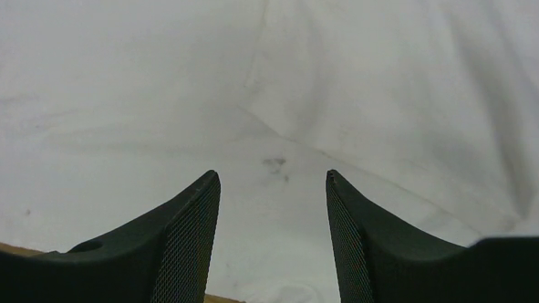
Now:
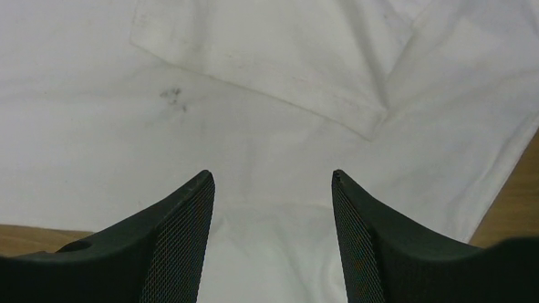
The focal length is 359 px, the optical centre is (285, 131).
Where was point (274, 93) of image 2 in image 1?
[386, 175]
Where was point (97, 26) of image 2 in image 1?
[205, 85]
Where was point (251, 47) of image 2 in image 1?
[368, 125]
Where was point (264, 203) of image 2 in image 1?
hidden
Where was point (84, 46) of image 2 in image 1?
[190, 103]
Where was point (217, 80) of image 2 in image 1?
[325, 154]
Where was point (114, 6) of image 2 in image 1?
[226, 67]
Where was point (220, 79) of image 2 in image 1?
[328, 153]
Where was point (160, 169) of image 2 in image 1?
[252, 234]
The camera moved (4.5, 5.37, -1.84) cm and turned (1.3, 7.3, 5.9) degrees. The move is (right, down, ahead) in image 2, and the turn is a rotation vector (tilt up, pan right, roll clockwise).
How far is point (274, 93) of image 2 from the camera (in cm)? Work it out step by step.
Same point in image 1: (386, 175)
Lens distortion: small
With the camera's turn undone = (386, 175) rotated by (-1.3, -7.3, -5.9) degrees = (343, 174)
Parallax in y = 174 - 93 = 81 px
Pixels from centre = 174 - 131 = 43 px
Depth = (focal length * move down - pixels from centre * move ahead) / parallax = (359 * 5.37 - 43 * (-1.84)) / 81 = (1927.83 - (-79.12)) / 81 = 2006.95 / 81 = 24.8 cm
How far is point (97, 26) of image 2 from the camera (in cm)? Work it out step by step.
Same point in image 1: (205, 85)
Lens distortion: small
With the camera's turn undone = (205, 85) rotated by (-1.3, -7.3, -5.9) degrees = (152, 103)
Parallax in y = 103 - 26 = 77 px
Pixels from centre = 103 - 131 = -28 px
Depth = (focal length * move down - pixels from centre * move ahead) / parallax = (359 * 5.37 - (-28) * (-1.84)) / 77 = (1927.83 - 51.52) / 77 = 1876.31 / 77 = 24.4 cm
